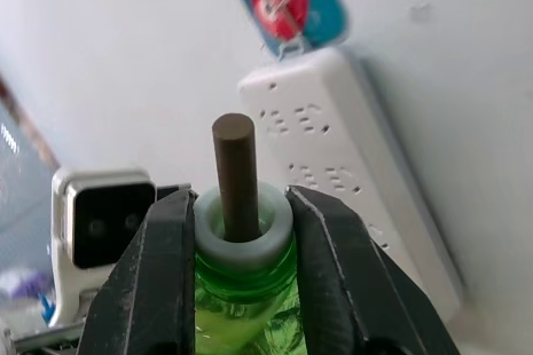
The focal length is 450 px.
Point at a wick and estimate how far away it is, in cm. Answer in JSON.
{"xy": [235, 175], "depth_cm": 8.2}
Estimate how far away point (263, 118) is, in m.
0.283
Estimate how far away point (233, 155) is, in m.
0.080
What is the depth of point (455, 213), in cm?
25.4
